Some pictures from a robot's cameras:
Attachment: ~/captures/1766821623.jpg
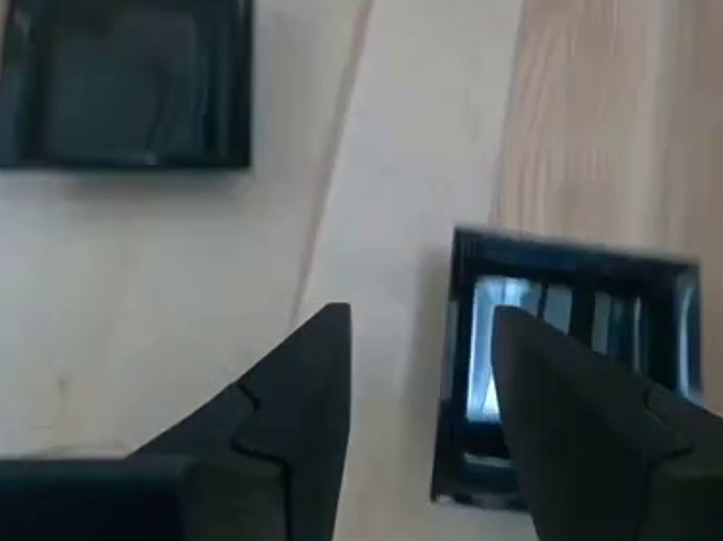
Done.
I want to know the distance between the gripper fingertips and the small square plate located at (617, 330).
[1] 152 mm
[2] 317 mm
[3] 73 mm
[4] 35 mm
[3] 73 mm
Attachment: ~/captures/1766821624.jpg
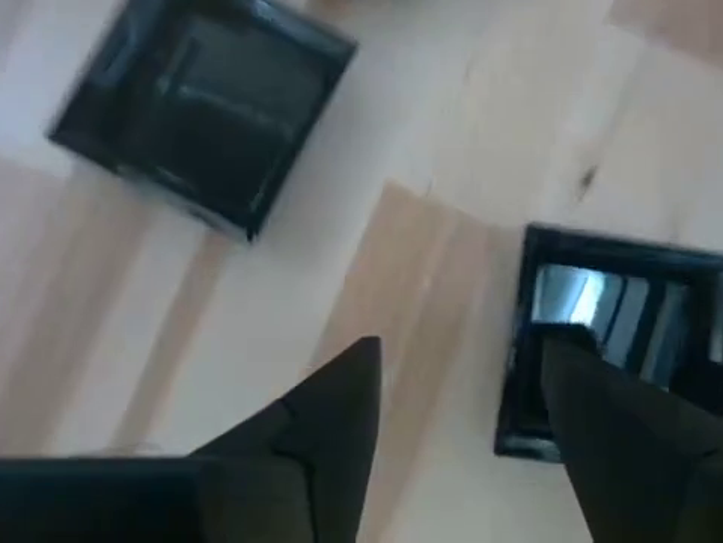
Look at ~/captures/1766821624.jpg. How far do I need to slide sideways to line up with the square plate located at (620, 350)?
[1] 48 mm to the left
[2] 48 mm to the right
[2] 48 mm to the right
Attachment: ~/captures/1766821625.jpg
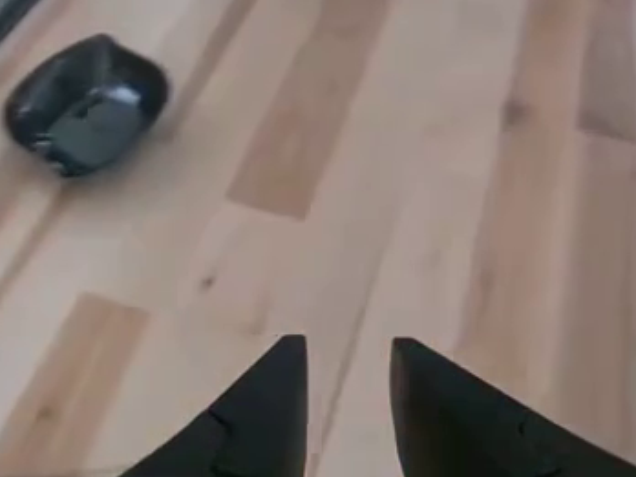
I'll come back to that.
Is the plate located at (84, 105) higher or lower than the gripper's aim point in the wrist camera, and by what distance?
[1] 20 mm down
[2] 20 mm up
[2] 20 mm up
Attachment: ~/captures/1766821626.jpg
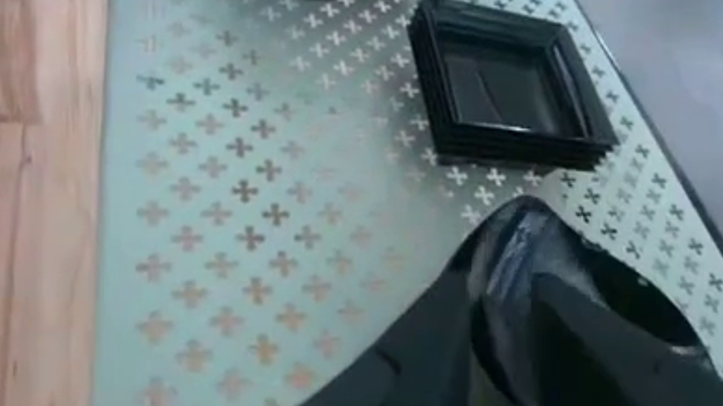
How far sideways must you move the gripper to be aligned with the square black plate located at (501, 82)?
11 mm to the right.
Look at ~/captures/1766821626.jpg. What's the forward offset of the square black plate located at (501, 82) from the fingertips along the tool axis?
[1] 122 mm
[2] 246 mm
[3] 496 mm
[1] 122 mm
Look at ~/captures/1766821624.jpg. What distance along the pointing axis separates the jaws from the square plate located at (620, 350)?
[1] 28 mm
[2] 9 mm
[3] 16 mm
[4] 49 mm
[1] 28 mm
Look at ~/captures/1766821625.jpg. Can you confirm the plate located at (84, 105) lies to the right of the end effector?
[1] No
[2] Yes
[1] No
